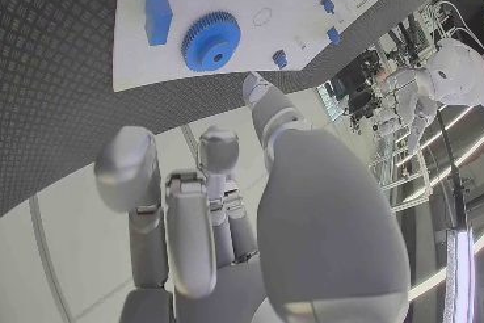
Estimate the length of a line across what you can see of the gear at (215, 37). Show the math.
Actual size ≈ 5.8 cm
Opposite edges: (187, 66), (234, 19)
Size in pixels = sqrt((234 - 187)^2 + (66 - 19)^2) = 66 px
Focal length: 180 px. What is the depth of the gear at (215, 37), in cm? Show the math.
Depth = focal length * actual size / size in pixels = 180 * 5.8 / 66 = 15.8 cm
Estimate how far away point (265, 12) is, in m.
0.171
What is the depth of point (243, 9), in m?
0.151
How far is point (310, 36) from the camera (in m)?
0.283
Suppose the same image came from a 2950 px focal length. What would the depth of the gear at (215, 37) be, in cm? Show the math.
Depth = focal length * actual size / size in pixels = 2950 * 5.8 / 66 = 259.2 cm
